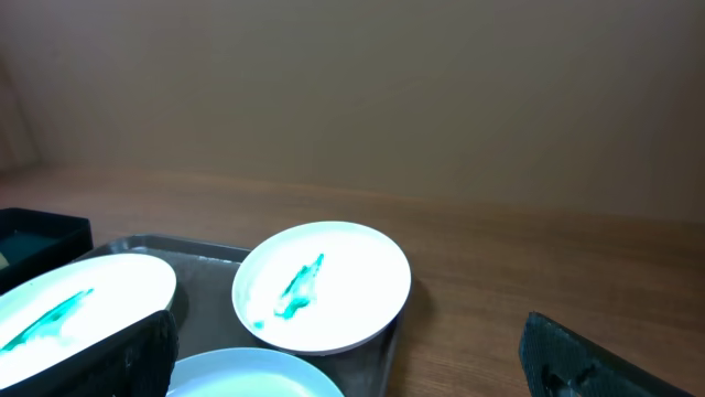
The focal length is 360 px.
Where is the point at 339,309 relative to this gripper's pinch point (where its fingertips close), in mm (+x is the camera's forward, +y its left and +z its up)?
(262, 9, -77)

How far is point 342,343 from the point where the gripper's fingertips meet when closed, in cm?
23.9

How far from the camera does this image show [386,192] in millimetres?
638

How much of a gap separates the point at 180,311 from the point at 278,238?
0.128 metres

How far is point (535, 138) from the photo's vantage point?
0.529m

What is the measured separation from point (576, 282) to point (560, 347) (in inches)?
15.32

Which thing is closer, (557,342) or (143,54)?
(557,342)

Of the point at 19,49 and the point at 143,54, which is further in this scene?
the point at 19,49

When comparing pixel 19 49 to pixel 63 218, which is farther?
pixel 19 49

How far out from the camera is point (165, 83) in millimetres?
683

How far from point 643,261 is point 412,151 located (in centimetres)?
33.9

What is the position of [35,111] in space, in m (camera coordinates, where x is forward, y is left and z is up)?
(0.821, 0.728, 0.198)

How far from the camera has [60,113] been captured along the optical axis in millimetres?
800

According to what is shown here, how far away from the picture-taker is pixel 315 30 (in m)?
0.559

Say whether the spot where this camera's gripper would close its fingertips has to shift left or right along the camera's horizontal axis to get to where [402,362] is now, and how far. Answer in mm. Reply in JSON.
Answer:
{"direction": "right", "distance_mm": 46}

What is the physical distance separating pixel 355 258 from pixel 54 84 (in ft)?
2.633

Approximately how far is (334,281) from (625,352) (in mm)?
274

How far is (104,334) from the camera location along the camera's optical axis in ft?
1.120

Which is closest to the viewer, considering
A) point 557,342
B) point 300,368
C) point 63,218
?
point 557,342

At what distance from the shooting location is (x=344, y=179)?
654mm

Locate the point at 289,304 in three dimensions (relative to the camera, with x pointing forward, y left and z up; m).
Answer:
(0.363, 0.061, -0.109)

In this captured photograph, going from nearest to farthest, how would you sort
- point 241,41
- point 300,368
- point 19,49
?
point 300,368, point 241,41, point 19,49

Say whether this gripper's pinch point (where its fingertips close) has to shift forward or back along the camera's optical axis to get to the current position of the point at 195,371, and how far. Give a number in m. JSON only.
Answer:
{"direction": "forward", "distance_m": 0.190}

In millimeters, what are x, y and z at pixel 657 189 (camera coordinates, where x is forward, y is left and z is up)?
(509, -443, 11)

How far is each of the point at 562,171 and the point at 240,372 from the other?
0.513 m

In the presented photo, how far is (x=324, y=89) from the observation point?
59.5 cm

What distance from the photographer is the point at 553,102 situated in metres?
0.503
